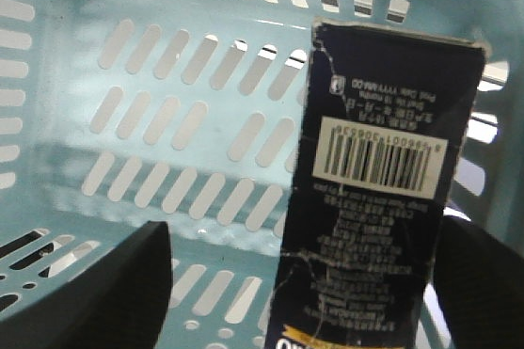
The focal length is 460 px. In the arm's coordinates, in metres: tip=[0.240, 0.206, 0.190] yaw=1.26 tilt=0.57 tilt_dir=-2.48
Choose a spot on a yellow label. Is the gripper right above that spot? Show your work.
Yellow label: at (323, 346)
Going straight down, the gripper lands at: (302, 252)
Offset right in the picture ≈ 0.008 m
Offset up in the picture ≈ -0.022 m
Picture right, in the arm's axes = (cos(yaw), sin(yaw)) = (cos(1.26), sin(1.26)) = (0.306, 0.952)
Picture up, in the arm's axes = (-sin(yaw), cos(yaw)) = (-0.952, 0.306)
Move = offset right * picture right + offset up * picture up = 0.008 * (0.306, 0.952) + (-0.022) * (-0.952, 0.306) = (0.023, 0.001) m
Goal = tip + move = (0.240, 0.206) + (0.023, 0.001) = (0.263, 0.207) m
Distance to move = sqrt(0.023^2 + 0.001^2) = 0.023 m
Lined up (within 0.02 m)? 0.023 >= 0.02, so no
